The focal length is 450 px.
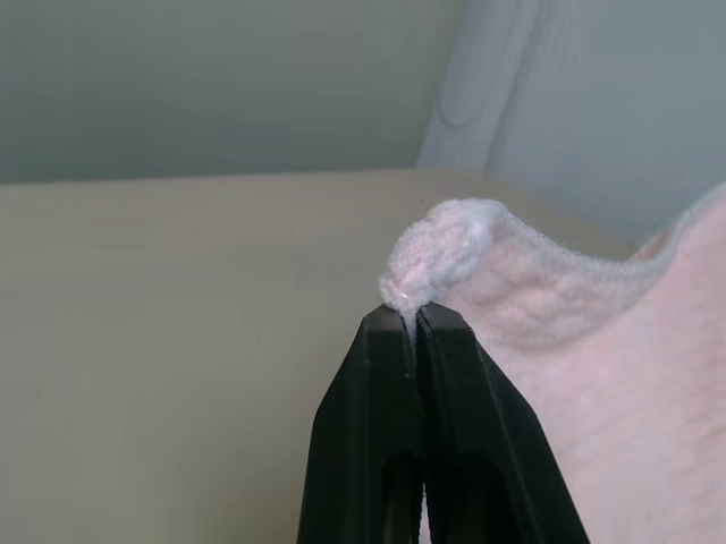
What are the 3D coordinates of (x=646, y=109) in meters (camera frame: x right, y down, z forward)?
(0.540, -0.315, 0.844)

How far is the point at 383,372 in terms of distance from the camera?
6.9cm

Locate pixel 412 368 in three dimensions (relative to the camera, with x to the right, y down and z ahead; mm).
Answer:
(8, 15, 71)

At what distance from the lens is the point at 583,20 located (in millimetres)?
894

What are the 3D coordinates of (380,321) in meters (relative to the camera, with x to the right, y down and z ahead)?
(0.003, 0.009, 0.082)

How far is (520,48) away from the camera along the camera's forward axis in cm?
96.5

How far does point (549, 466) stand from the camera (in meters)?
0.060

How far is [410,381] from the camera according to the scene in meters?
0.068

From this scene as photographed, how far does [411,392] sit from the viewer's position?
0.066 m

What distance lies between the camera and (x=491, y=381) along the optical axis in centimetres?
6.8

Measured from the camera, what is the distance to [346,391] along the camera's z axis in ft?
0.221

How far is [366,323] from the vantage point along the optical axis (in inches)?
3.21
